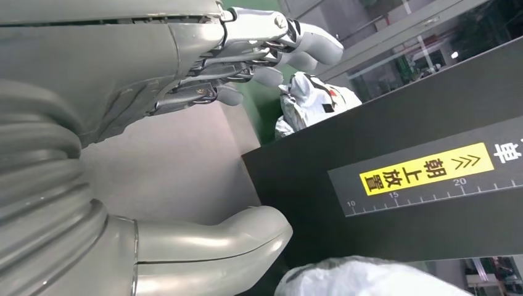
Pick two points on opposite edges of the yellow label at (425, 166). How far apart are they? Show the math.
Real size ≈ 2.2 cm
Opposite edges: (423, 157), (429, 182)
Size in the image = sqrt((429 - 423)^2 + (182 - 157)^2) = 26 px
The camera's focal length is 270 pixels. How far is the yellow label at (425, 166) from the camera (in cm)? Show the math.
Depth = focal length * real size / size in the image = 270 * 2.2 / 26 = 22.8 cm
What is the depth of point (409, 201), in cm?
23.5
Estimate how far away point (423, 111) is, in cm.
21.4
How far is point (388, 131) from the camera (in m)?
0.232
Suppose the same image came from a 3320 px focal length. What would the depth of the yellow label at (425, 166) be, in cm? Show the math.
Depth = focal length * real size / size in the image = 3320 * 2.2 / 26 = 280.9 cm
